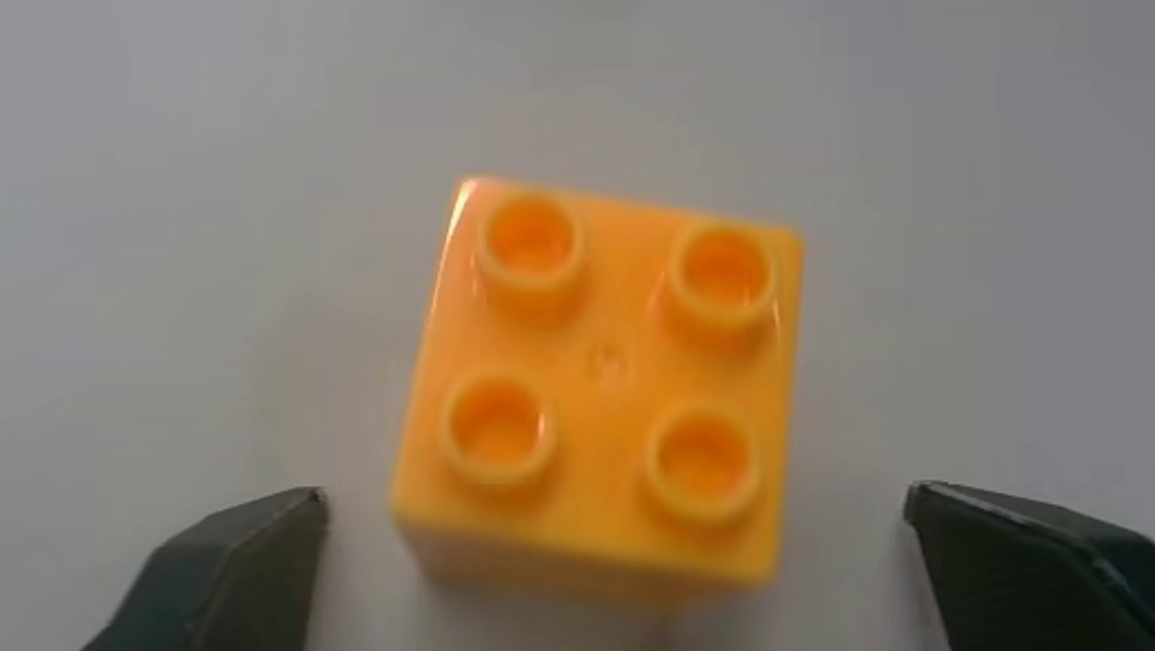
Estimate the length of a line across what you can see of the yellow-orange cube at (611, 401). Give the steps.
Actual size: about 3.4 cm
Edges: (416, 370), (787, 430)
Size in pixels = sqrt((787 - 416)^2 + (430 - 370)^2) = 376 px
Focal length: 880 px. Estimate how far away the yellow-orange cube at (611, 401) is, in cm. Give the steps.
Depth = focal length * actual size / size in pixels = 880 * 3.4 / 376 = 8.0 cm
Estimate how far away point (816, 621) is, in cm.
9.9
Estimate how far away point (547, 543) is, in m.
0.076
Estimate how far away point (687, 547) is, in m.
0.076
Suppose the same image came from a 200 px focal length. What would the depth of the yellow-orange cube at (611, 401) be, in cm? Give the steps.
Depth = focal length * actual size / size in pixels = 200 * 3.4 / 376 = 1.8 cm
